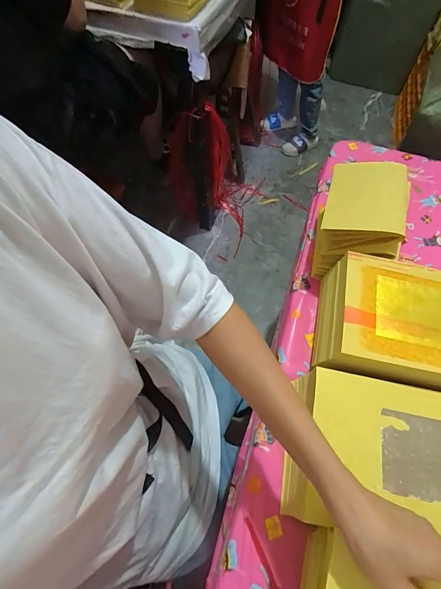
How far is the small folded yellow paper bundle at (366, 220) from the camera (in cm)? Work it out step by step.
Edges: (405, 166), (313, 278)
Real span ≈ 24.3 cm
Span in the image = √((405 − 313)² + (278 − 166)²) = 145 px
Focal length ≈ 310 px
Distance = focal length × real span / span in the image = 310 × 24.3 / 145 = 52.0 cm
